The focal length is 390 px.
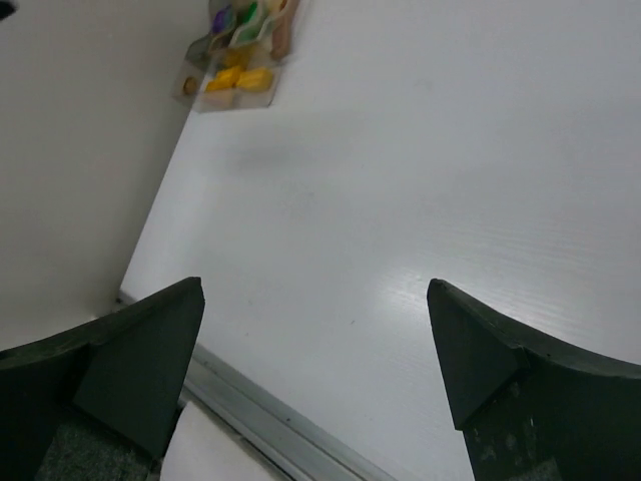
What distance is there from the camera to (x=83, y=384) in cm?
7.8

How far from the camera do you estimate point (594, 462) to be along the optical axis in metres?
0.06

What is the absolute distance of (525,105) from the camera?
14.03 inches

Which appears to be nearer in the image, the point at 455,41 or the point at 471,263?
the point at 471,263

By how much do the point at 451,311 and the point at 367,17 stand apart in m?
0.53

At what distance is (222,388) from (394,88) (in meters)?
0.43

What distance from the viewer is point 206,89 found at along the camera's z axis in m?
0.70

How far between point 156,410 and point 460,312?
9.1 cm

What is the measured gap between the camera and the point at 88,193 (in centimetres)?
74.3

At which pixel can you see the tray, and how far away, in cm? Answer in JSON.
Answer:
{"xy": [241, 60], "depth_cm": 69.1}

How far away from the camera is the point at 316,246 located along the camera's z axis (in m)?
0.47

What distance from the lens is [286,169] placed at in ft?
1.79

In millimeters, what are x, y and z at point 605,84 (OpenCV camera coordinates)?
(227, -126, 319)

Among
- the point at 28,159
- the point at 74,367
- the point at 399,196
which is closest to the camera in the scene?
the point at 74,367

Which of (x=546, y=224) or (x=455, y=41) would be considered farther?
(x=455, y=41)

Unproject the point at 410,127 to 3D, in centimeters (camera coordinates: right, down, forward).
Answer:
(8.9, -12.1, 43.3)

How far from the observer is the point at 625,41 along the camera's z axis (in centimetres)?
32.0

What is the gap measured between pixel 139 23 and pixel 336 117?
52.6 cm
